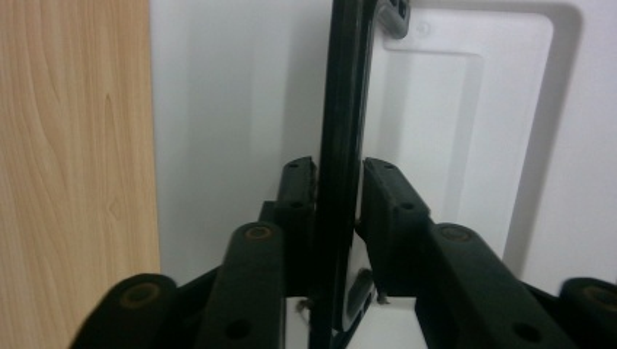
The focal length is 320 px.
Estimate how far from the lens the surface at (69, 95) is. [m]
It's roughly 0.275 m from the lens.
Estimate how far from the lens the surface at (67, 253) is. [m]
It's roughly 0.314 m from the lens.
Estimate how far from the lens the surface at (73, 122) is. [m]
It's roughly 0.280 m from the lens.
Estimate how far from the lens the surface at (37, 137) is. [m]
It's roughly 0.287 m from the lens.
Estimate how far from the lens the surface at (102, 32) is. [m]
It's roughly 0.259 m from the lens.
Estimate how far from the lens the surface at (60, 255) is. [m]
It's roughly 0.315 m from the lens.
